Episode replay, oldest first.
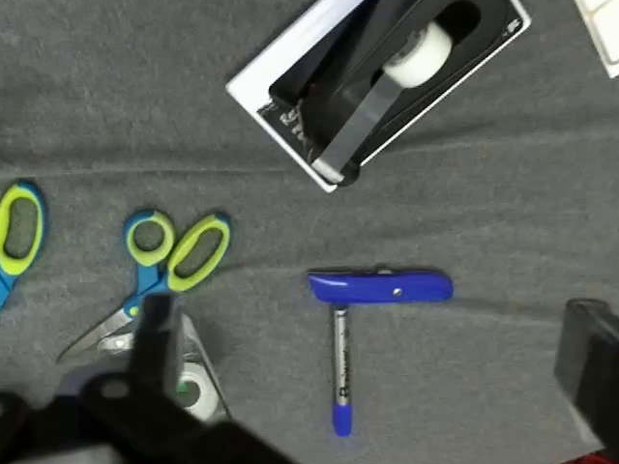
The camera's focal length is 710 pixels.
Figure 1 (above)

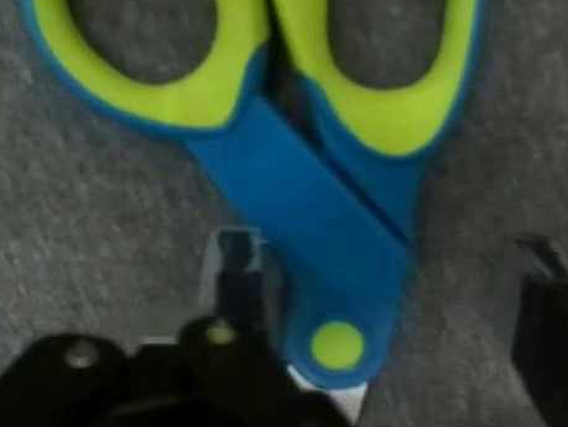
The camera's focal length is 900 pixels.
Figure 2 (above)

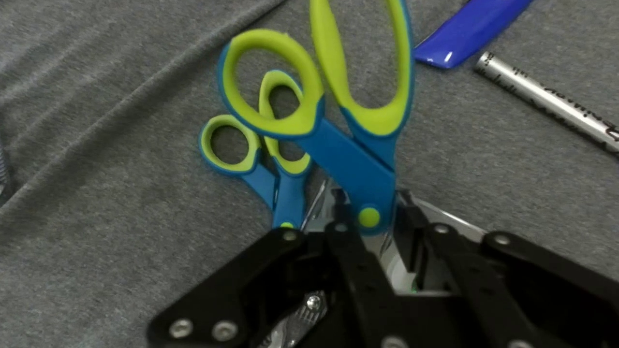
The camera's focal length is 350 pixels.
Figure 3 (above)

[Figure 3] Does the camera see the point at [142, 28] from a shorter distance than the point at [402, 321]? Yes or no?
No

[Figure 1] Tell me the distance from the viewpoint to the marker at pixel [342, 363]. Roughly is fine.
Around 69 cm

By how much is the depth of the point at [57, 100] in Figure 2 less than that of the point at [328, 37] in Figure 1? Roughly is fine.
34 cm

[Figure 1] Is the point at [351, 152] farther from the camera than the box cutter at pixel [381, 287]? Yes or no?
No

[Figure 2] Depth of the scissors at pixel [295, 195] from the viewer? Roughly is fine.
Around 17 cm

